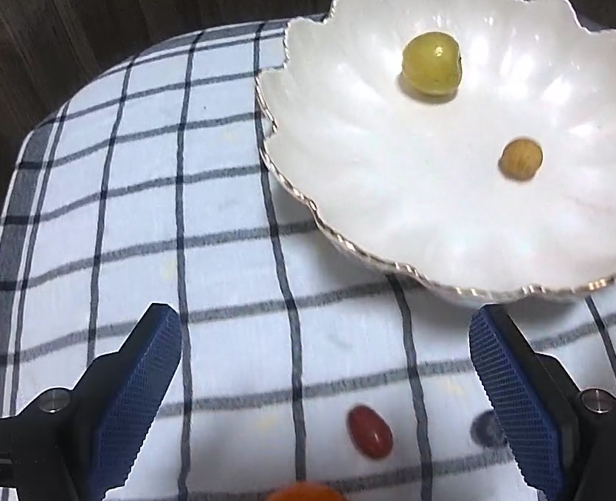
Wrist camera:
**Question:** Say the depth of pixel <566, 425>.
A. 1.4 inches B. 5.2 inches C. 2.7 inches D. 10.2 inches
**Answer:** C.

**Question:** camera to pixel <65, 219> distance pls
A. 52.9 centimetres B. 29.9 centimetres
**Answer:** B.

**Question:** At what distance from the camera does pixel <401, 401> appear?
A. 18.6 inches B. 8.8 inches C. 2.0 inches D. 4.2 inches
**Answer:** B.

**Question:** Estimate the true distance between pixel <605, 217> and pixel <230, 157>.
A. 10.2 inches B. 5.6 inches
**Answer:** A.

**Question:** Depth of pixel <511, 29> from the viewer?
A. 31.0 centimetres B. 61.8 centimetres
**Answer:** A.

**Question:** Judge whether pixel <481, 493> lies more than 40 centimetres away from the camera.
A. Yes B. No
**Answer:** B.

